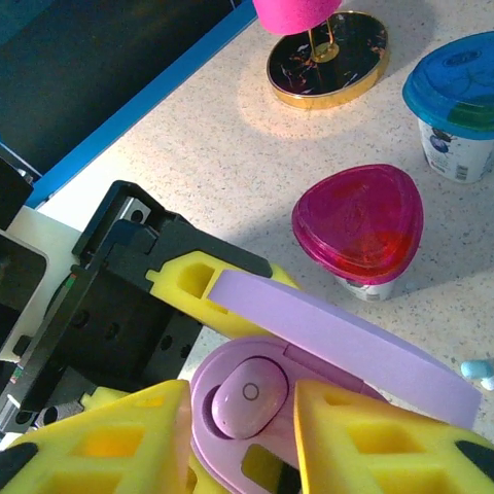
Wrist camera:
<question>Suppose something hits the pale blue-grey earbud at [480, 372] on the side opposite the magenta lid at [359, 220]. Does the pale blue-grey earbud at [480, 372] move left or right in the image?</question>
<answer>left</answer>
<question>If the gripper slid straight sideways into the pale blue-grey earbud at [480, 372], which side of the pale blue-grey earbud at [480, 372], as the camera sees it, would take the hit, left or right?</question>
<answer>left</answer>
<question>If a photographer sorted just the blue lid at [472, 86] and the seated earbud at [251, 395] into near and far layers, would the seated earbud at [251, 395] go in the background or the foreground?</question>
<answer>the foreground</answer>
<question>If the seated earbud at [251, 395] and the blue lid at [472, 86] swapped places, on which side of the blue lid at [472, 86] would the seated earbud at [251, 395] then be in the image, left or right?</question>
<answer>right</answer>
